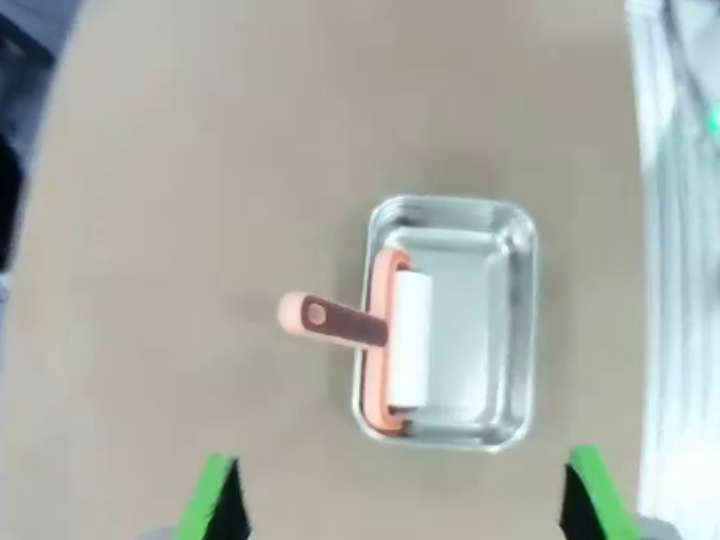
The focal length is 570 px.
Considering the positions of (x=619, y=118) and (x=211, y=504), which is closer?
(x=211, y=504)

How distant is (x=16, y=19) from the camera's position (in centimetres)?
150.0

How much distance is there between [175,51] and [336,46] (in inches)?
6.45

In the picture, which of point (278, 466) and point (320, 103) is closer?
point (278, 466)

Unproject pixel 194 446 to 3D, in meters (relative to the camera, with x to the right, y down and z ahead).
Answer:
(-0.140, 0.145, 0.449)

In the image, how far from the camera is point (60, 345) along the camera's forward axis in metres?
0.47

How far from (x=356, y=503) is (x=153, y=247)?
0.918 feet

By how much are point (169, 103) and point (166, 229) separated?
0.13 meters

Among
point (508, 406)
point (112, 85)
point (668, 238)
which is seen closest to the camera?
point (508, 406)

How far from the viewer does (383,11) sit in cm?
53.0

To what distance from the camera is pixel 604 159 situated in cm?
48.4

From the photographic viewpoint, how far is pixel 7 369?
473mm

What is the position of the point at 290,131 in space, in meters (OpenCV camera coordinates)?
(-0.063, -0.125, 0.505)

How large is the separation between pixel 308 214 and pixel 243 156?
0.273 ft

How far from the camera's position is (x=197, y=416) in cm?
45.4

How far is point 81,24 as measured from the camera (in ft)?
1.81

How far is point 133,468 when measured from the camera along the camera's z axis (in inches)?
17.62

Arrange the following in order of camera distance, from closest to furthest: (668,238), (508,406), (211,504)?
1. (211,504)
2. (508,406)
3. (668,238)

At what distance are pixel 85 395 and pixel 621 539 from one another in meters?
0.48

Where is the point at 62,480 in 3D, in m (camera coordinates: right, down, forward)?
(-0.274, 0.186, 0.448)

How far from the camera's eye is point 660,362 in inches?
22.87

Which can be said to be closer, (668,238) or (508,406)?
(508,406)

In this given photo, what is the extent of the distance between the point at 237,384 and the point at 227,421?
0.03m
